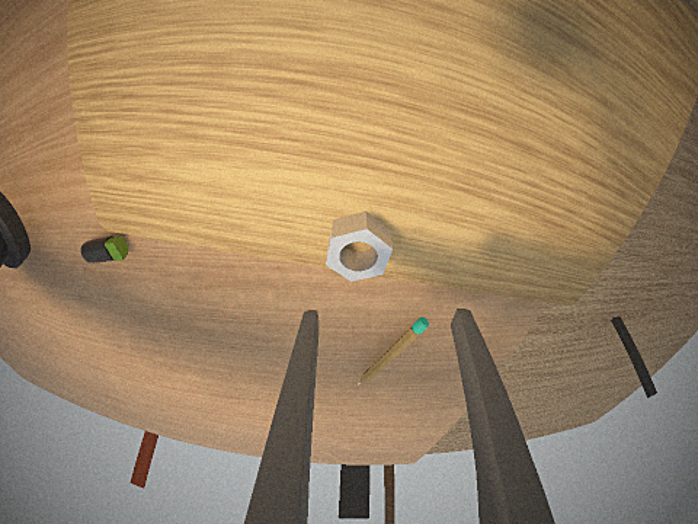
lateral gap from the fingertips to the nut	left: 0.6 centimeters
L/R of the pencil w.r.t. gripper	right
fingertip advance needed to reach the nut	5.7 centimeters
